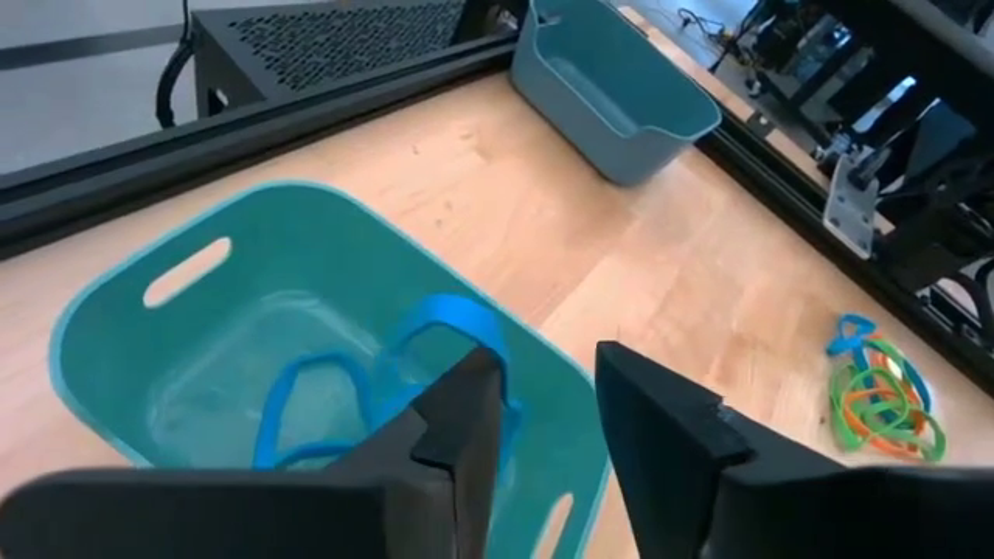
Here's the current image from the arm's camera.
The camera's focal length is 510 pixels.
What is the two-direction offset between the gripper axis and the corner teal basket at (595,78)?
right by 70 millimetres, up by 75 millimetres

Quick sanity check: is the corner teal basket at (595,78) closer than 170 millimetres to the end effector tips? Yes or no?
no

